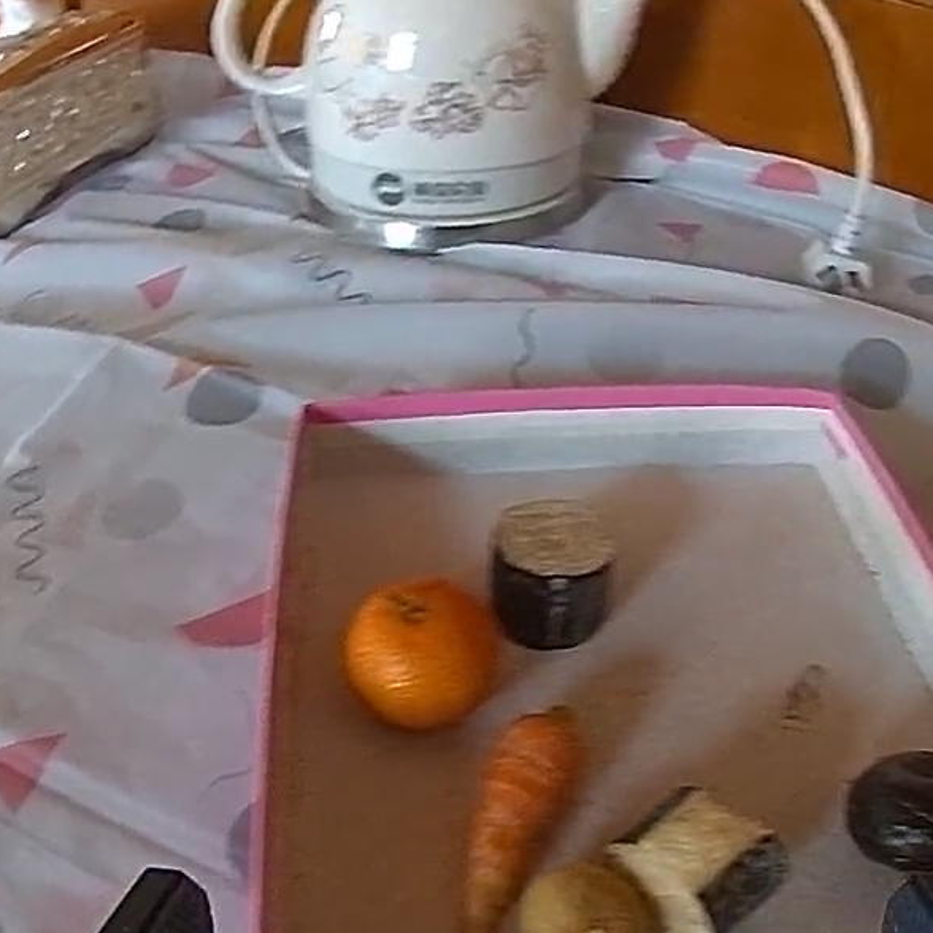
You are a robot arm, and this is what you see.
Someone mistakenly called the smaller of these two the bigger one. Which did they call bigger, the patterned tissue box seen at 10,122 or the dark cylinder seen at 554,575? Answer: the dark cylinder
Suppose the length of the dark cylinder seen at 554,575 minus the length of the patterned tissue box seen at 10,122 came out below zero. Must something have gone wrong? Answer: no
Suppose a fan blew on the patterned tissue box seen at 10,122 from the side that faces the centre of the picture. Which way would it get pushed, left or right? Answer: left
